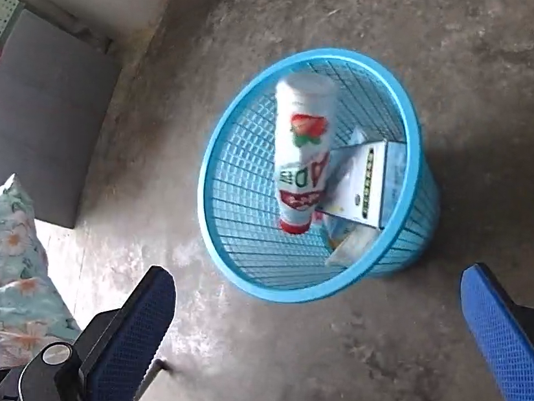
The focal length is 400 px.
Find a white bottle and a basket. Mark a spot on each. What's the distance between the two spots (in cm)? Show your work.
White bottle: at (303, 149), depth: about 40.5 cm
Basket: at (245, 260), depth: about 39.8 cm
Offset across the image: about 12.8 cm
Depth offset = 40.5 - 39.8 = 0.7 cm
Straight-line distance = sqrt(offset across the image^2 + depth offset^2) = sqrt(12.8^2 + 0.7^2) = 12.8 cm
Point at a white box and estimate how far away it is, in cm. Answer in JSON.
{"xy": [371, 182], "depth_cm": 36.8}
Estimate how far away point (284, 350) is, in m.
0.558
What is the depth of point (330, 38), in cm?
69.8
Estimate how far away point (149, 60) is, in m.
1.046
